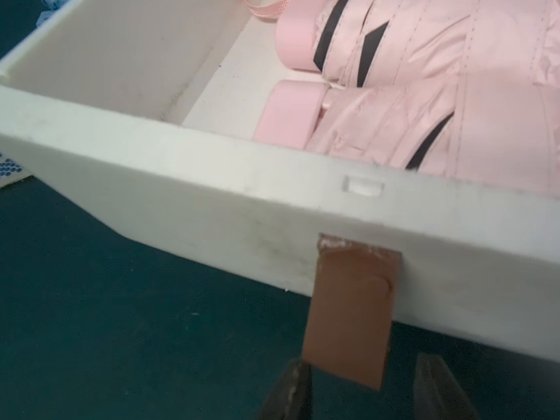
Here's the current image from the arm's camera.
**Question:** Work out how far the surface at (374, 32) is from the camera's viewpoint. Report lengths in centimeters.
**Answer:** Its depth is about 13.5cm.

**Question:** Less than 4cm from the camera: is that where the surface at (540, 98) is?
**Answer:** No.

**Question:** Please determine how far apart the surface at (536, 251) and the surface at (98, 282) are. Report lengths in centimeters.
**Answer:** Looks like 25.7cm.

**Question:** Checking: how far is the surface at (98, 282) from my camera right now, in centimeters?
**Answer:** I'd say 25.4cm.

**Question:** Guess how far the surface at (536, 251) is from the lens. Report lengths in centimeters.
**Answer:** It's about 5.4cm away.

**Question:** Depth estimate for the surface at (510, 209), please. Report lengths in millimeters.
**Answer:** The surface at (510, 209) sits about 57mm away.

